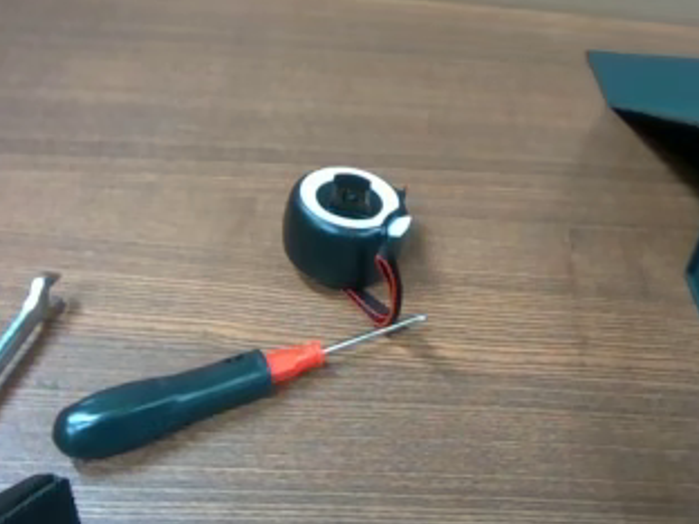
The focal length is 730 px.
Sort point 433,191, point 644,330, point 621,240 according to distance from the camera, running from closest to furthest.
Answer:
point 644,330 < point 621,240 < point 433,191

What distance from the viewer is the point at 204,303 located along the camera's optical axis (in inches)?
12.92

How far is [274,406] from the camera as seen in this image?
288mm

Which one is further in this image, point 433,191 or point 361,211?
point 433,191

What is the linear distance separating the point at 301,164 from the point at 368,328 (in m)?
0.13

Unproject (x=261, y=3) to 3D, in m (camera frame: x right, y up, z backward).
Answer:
(-0.066, 0.198, -0.565)

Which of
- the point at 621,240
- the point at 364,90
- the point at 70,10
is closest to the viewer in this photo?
the point at 621,240

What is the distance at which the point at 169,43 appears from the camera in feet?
1.68

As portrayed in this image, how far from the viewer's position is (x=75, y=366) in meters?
0.30

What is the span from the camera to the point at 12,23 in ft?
1.72

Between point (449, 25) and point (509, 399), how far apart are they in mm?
353

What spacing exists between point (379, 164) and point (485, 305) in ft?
0.39

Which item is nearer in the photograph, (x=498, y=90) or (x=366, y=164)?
(x=366, y=164)

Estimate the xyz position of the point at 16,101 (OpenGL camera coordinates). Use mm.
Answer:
(-195, 95, -450)

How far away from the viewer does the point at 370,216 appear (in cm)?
32.0

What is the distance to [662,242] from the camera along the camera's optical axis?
365 millimetres

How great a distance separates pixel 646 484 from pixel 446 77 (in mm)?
313

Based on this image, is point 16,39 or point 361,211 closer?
point 361,211

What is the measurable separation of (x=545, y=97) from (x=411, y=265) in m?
0.20

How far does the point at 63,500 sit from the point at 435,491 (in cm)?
18.4

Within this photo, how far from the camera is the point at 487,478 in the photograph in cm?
26.4

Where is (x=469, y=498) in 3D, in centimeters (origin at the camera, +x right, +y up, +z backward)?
(4.3, -8.5, -25.8)

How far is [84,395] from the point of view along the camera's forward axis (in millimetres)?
292
